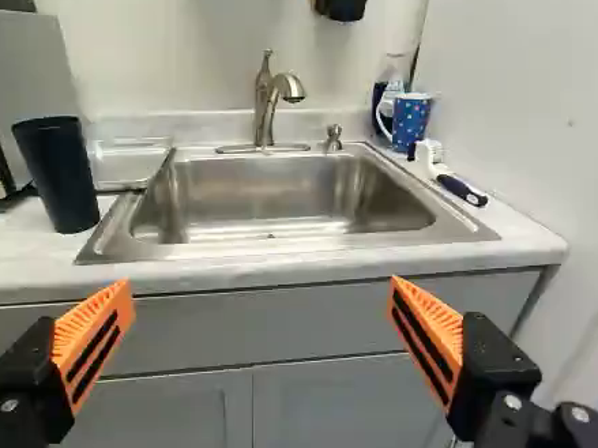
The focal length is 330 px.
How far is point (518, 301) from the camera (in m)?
0.540
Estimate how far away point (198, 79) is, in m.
0.903
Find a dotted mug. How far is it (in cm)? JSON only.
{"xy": [412, 120], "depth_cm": 82.6}
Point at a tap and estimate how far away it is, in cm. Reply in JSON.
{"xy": [266, 112], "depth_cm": 81.5}
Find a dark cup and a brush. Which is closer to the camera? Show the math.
Dark cup: pixel (59, 173), depth ≈ 48.1 cm
Brush: pixel (461, 189), depth ≈ 62.1 cm
Depths: 48.1 < 62.1
Answer: dark cup
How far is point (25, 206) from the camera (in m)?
0.606
